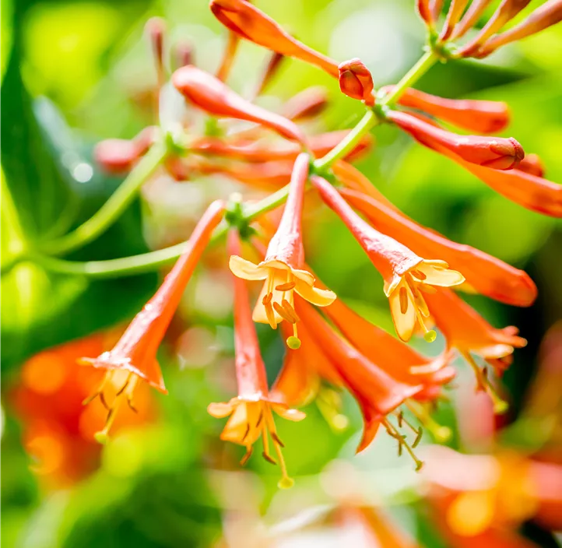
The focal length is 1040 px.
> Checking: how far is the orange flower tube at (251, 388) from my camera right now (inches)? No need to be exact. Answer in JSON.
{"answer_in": 8}
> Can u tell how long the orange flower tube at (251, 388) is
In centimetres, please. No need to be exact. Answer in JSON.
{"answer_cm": 5}
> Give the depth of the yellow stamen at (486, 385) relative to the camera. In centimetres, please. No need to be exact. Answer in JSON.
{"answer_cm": 22}
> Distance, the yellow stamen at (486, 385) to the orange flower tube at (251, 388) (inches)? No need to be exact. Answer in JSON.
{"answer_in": 2}
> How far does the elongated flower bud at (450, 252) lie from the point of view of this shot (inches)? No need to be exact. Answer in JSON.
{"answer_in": 8}
